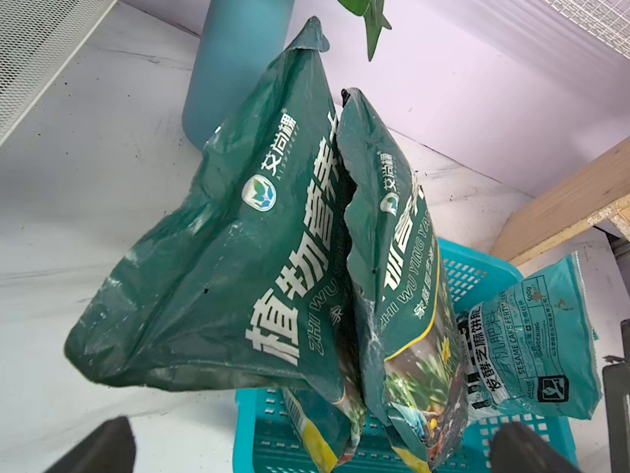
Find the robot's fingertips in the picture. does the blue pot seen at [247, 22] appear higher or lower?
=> In the picture, the blue pot seen at [247, 22] appears higher than the robot's fingertips.
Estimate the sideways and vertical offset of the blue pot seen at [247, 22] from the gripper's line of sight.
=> Jog 69 mm to the left and 92 mm up.
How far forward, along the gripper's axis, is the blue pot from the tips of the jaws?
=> 332 mm more.
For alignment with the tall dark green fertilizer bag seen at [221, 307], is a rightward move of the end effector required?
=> no
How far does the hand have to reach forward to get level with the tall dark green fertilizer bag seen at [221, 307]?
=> Around 74 mm forward.
